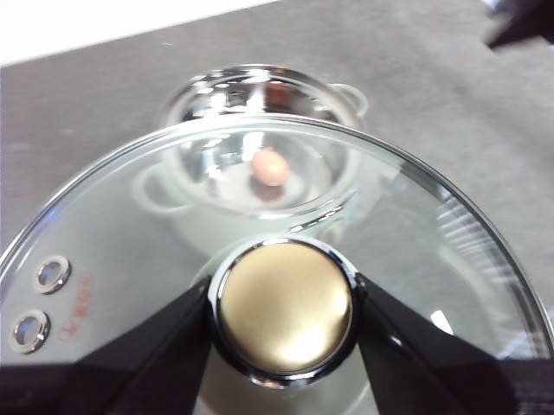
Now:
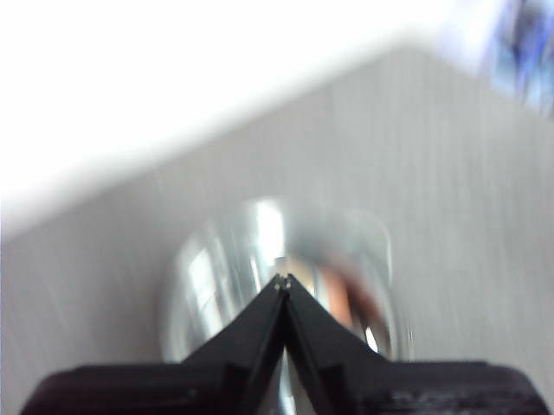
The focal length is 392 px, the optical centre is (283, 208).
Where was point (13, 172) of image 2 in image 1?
[47, 32]
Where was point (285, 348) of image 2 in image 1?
on the gripper
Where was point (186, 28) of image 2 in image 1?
out of view
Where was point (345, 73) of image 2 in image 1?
out of view
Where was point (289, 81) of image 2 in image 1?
out of view
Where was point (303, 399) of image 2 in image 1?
on the gripper
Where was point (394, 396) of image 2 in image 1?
on the gripper
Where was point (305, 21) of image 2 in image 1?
out of view
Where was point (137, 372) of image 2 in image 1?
on the gripper
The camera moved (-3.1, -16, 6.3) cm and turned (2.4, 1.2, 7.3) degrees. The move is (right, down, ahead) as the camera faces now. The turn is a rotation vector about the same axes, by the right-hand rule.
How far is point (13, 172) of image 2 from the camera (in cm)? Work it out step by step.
Match in image 1: (47, 32)
Lens distortion: small
Without the rotation = (47, 32) rotated by (-2.4, -1.2, -7.3) degrees = (20, 81)
Shift in y = 81 − 172 = -91 px
Pixels from centre = 81 − 208 = -127 px
Depth = (focal length × move down − pixels from centre × move ahead) / shift = (392 × (-16) − (-127) × 6.3) / (-91) = (-6272 − (-800.1)) / (-91) = -5471.9 / (-91) = 60.1 cm
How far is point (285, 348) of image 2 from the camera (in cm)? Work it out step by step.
Match in image 1: it moves with the camera, so can't triangulate
Estimated depth ≈ 11.7 cm
